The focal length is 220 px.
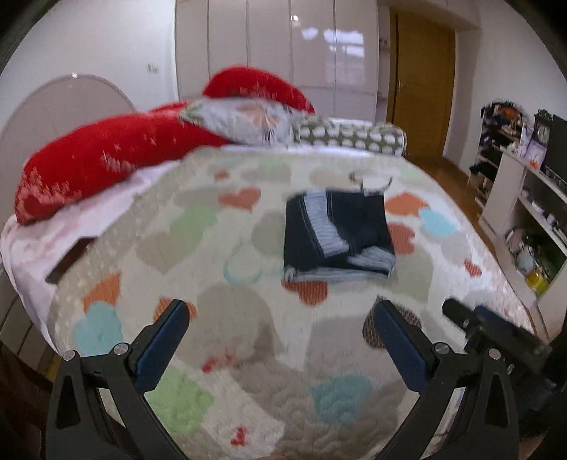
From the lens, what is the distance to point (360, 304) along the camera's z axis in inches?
9.57

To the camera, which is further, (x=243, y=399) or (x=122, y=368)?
(x=243, y=399)

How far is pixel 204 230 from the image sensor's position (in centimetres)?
36.5

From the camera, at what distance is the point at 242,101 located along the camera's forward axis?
733 millimetres

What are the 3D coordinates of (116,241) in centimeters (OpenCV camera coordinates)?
(-32.6, 0.8, 34.1)

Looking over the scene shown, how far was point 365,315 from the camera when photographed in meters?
0.231

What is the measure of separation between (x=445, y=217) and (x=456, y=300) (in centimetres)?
32.7

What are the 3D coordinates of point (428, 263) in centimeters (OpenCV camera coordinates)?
(23.2, 4.0, 28.7)

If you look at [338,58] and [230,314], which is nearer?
[230,314]

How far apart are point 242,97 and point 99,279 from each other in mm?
823

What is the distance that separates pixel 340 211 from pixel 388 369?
0.225 meters

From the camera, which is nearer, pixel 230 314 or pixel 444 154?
pixel 230 314

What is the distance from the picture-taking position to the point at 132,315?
0.226 meters

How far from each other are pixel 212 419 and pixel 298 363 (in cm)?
10.7

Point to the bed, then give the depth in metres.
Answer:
[248,318], 0.233 metres

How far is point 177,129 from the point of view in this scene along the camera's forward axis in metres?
0.638

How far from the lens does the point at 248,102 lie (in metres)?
0.741

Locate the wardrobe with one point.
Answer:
(276,46)

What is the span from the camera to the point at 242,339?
0.698 ft
